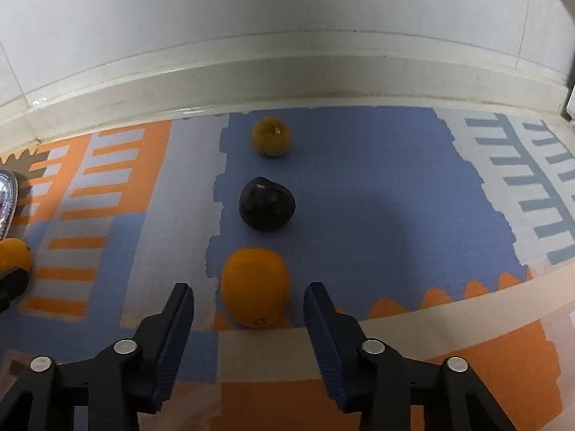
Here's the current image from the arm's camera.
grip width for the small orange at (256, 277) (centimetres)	2.9
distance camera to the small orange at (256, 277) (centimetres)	11.9
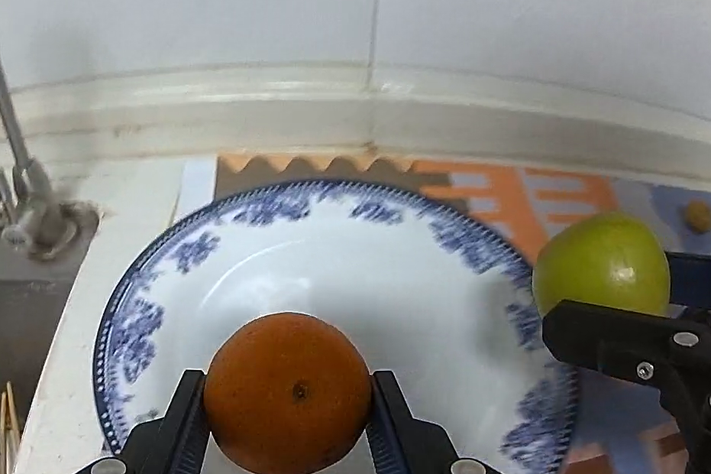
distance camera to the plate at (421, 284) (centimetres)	23.1
